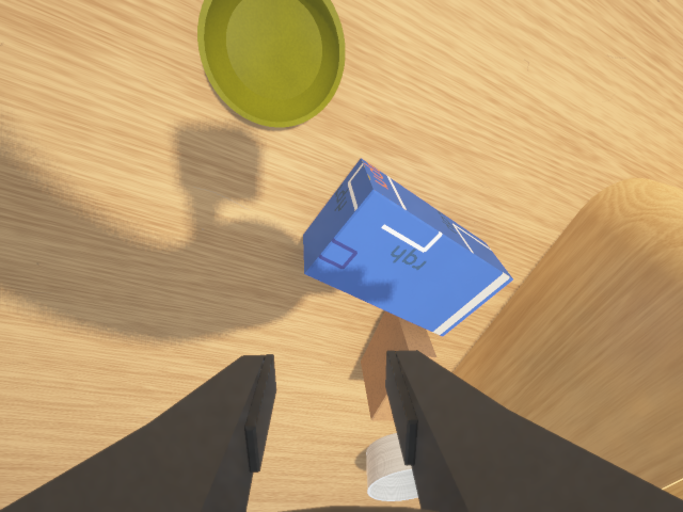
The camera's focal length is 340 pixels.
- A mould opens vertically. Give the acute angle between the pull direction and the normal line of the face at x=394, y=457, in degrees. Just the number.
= 82
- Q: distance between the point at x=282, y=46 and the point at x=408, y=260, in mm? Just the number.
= 105
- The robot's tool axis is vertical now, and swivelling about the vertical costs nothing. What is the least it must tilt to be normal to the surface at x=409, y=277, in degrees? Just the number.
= 0
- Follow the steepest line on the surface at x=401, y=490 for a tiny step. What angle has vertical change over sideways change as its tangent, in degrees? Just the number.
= 83
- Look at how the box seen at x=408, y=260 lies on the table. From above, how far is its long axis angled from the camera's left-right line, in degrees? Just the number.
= 36
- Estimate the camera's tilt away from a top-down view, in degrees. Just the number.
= 38
